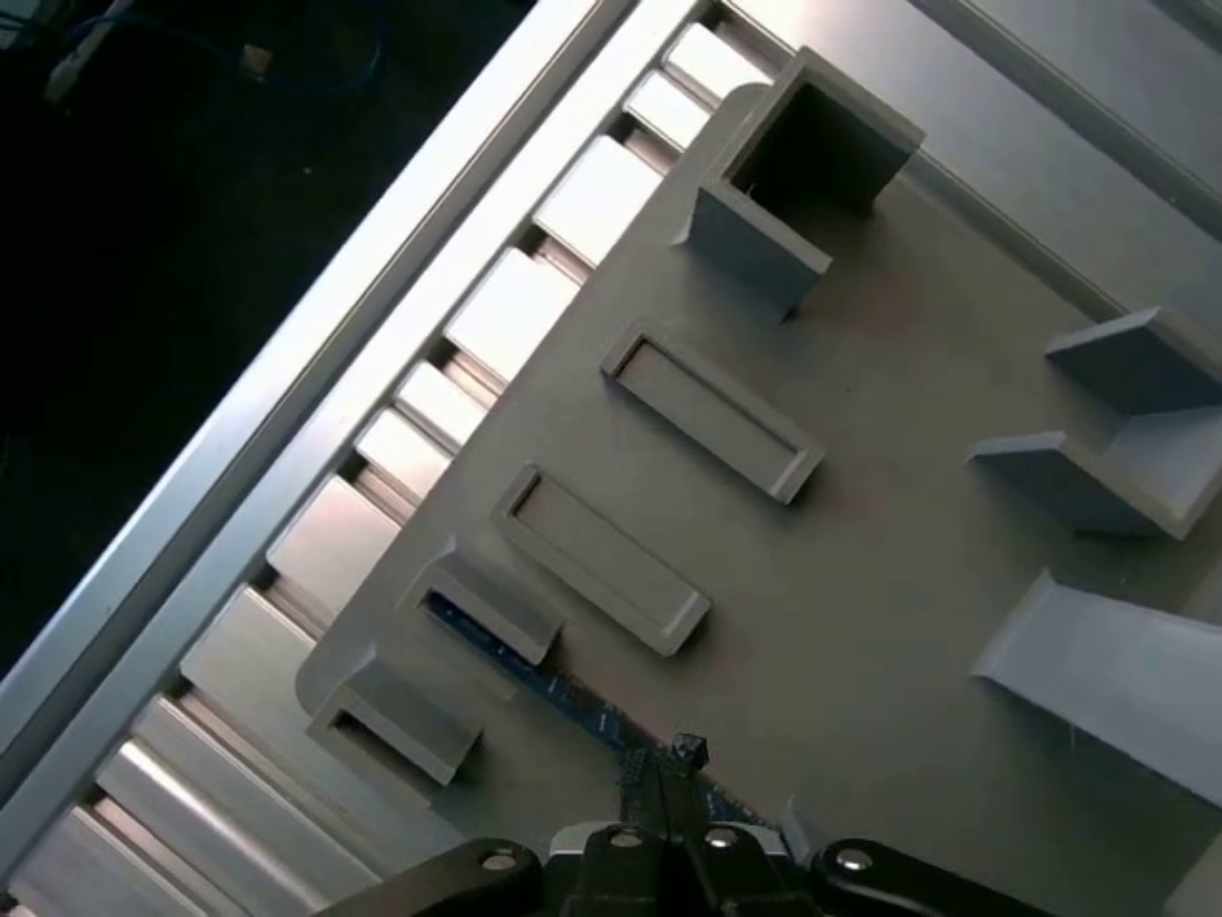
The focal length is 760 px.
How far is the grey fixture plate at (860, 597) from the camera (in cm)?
19.9
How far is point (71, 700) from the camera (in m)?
0.211
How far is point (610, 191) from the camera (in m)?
0.206
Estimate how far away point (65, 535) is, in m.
1.063
